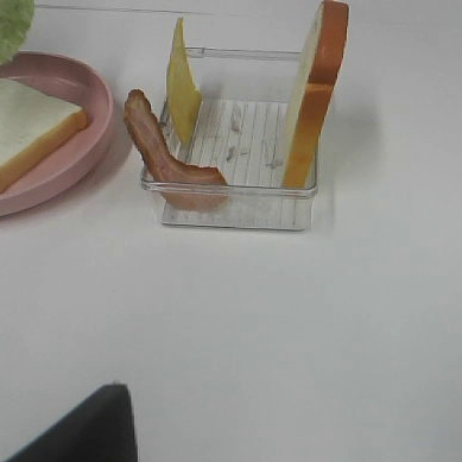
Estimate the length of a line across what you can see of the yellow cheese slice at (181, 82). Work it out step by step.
True size ≈ 9.6 cm
Edges: (175, 28), (189, 142)
Size in pixels = sqrt((189 - 175)^2 + (142 - 28)^2) = 115 px
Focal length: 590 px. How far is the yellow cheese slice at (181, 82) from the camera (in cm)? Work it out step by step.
Distance from the camera = focal length * true size / size in pixels = 590 * 9.6 / 115 = 49.3 cm
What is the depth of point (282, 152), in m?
0.530
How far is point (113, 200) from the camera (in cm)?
49.6
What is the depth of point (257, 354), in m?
0.402
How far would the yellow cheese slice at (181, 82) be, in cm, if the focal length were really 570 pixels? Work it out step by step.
Distance from the camera = focal length * true size / size in pixels = 570 * 9.6 / 115 = 47.6 cm
